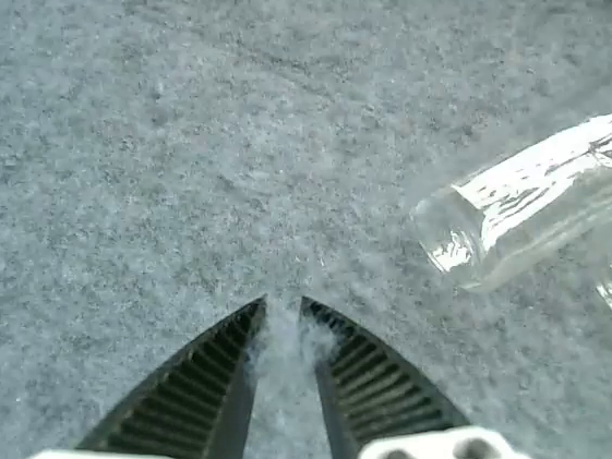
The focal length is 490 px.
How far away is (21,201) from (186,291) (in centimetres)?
7.7

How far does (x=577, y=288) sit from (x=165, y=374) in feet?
0.470

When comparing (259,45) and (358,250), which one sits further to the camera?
(259,45)

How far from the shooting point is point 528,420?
155 mm

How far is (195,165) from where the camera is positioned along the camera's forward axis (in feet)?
0.642

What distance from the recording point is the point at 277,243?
7.14 inches

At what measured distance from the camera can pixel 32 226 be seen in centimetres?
18.6

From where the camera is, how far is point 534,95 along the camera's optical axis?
0.206m

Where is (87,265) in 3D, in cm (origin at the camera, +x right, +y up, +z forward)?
(-8.0, -1.3, 17.9)

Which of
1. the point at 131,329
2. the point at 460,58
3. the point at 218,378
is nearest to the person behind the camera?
the point at 218,378

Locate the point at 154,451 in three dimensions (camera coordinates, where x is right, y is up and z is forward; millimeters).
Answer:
(-25, -37, 80)

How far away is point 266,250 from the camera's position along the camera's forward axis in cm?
18.0

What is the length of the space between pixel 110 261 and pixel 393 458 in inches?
5.34

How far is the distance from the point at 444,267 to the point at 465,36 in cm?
10.9

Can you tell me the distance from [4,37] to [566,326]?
0.263 metres

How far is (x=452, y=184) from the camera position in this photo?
19.0 cm

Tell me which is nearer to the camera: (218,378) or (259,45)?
(218,378)

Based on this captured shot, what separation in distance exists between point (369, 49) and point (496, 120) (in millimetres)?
62

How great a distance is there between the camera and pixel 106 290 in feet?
0.575

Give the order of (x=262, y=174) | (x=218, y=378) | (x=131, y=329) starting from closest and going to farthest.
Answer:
(x=218, y=378) < (x=131, y=329) < (x=262, y=174)

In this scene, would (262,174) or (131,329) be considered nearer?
(131,329)

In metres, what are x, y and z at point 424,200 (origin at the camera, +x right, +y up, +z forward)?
(0.045, 0.011, 0.188)

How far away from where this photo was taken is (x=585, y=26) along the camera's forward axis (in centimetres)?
22.1
